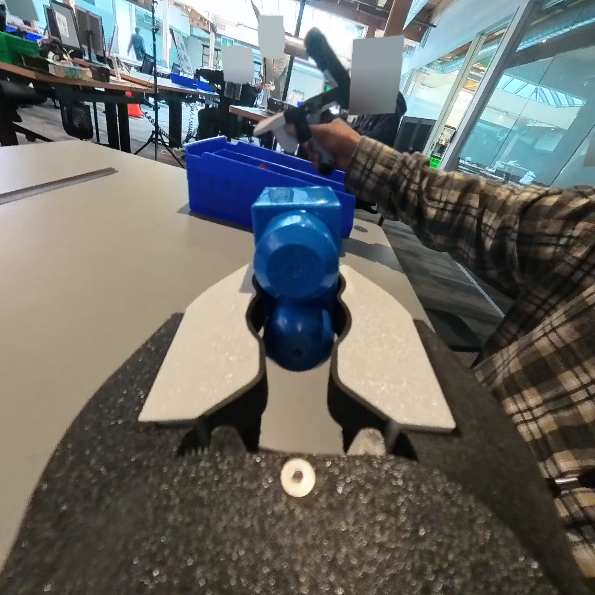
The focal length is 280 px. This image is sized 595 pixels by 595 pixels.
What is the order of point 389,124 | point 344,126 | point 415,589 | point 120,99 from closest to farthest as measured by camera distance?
point 415,589 < point 344,126 < point 389,124 < point 120,99

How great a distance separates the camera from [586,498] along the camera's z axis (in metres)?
0.228

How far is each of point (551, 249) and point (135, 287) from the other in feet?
1.619

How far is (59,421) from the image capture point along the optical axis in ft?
0.578

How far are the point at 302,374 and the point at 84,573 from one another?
0.218 metres

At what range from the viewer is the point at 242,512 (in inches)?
1.83

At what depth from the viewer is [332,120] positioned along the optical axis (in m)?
0.445

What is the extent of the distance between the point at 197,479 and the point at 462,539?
0.144 feet

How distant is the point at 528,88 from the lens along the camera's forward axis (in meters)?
2.563

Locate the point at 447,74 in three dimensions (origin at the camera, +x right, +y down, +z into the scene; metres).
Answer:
(2.513, -3.751, 4.457)

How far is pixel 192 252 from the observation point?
37.2 cm

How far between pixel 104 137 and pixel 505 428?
439.1cm

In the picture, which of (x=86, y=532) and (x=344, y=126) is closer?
(x=86, y=532)

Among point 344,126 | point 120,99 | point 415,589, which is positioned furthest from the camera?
point 120,99

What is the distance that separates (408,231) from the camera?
3422 mm

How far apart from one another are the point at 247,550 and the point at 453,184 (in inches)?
20.03

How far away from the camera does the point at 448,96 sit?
4000mm

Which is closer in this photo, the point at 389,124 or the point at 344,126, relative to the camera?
the point at 344,126

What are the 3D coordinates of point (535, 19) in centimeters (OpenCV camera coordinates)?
(244.6, -287.0, 270.4)

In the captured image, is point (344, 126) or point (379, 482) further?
point (344, 126)

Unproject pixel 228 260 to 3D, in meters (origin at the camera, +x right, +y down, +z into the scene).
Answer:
(-0.094, -0.052, 0.378)

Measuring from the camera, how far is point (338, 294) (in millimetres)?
115

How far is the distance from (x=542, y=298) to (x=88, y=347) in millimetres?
487
